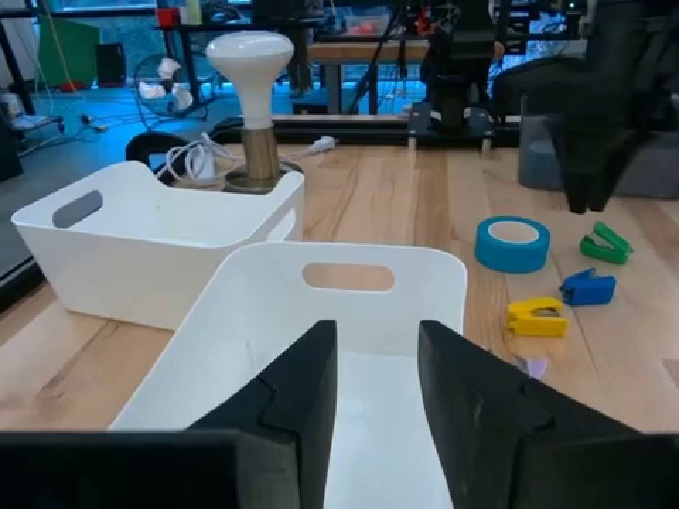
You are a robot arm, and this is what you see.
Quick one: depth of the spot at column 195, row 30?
The camera is 337.1 cm from the spot at column 195, row 30.

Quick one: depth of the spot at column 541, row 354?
The camera is 30.4 cm from the spot at column 541, row 354.

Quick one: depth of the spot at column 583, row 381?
The camera is 28.1 cm from the spot at column 583, row 381.

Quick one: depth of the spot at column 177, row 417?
The camera is 20.6 cm from the spot at column 177, row 417.

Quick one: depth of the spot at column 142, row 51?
The camera is 433.7 cm from the spot at column 142, row 51.

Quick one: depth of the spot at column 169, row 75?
The camera is 359.5 cm from the spot at column 169, row 75.

